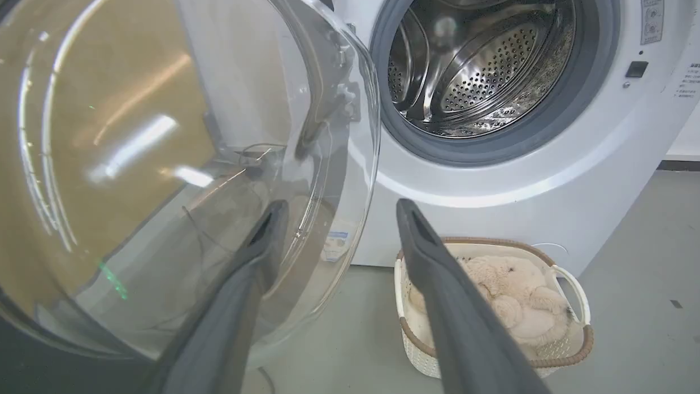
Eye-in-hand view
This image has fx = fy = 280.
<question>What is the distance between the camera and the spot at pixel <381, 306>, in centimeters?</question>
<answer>63.9 cm</answer>
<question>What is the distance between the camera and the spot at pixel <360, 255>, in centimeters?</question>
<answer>67.2 cm</answer>
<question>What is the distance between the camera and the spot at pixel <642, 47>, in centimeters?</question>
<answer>34.2 cm</answer>
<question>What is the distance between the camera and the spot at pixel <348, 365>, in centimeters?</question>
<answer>54.7 cm</answer>
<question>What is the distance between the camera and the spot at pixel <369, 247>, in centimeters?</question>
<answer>64.7 cm</answer>
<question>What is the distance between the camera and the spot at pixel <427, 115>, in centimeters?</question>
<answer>82.9 cm</answer>
